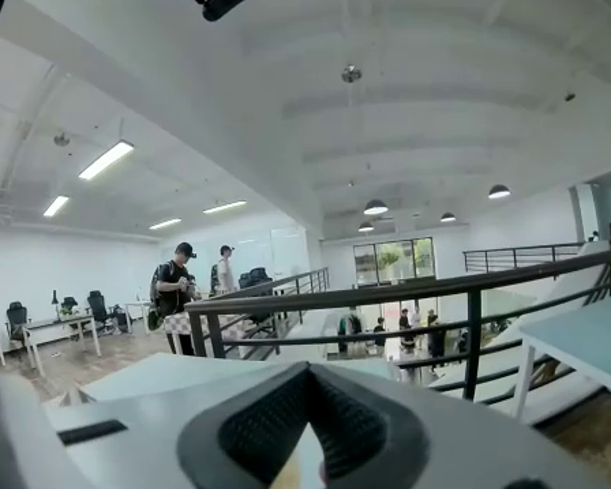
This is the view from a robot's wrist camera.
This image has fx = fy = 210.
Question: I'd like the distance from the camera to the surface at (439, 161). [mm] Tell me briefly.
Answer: From where the picture was taken, the surface at (439, 161) is about 4361 millimetres away.

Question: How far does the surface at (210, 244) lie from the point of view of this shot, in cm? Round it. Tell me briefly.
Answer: From where the picture was taken, the surface at (210, 244) is about 477 centimetres away.

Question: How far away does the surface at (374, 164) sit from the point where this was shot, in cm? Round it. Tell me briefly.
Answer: Relative to the camera, the surface at (374, 164) sits at a depth of 446 centimetres.

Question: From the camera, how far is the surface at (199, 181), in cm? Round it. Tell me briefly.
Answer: The camera is separated from the surface at (199, 181) by 426 centimetres.

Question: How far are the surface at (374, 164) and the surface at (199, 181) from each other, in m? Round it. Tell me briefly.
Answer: Measured point to point, the surface at (374, 164) and the surface at (199, 181) are 3.90 metres apart.

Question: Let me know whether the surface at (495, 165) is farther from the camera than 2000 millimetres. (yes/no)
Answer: Yes.

